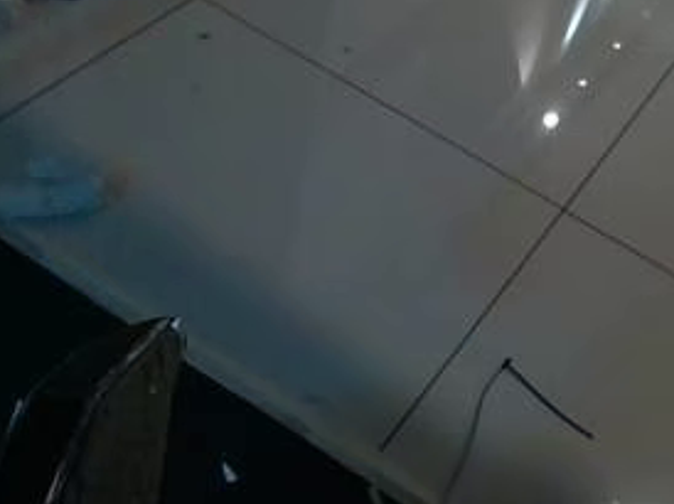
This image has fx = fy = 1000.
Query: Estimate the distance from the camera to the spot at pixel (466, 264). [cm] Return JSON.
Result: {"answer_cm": 106.7}
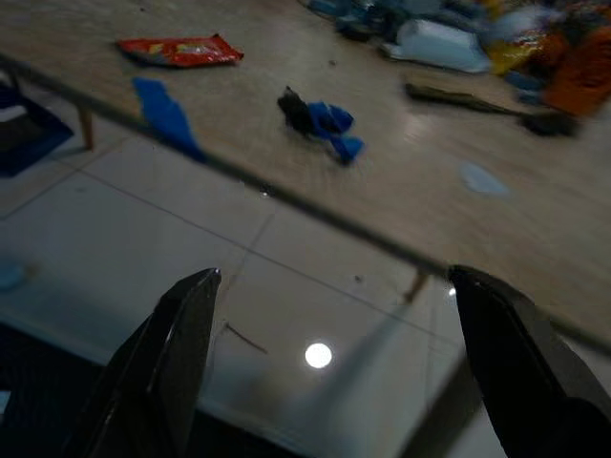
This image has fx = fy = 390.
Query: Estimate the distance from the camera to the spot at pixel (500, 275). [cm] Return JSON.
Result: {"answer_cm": 25.3}
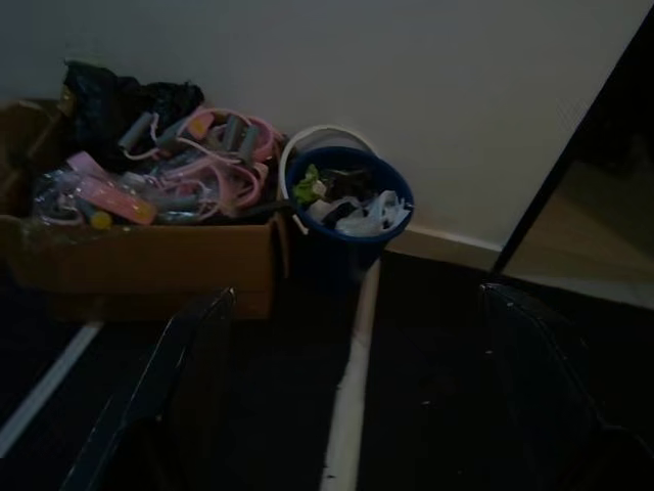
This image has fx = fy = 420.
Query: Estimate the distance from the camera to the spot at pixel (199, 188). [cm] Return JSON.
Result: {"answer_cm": 82.1}
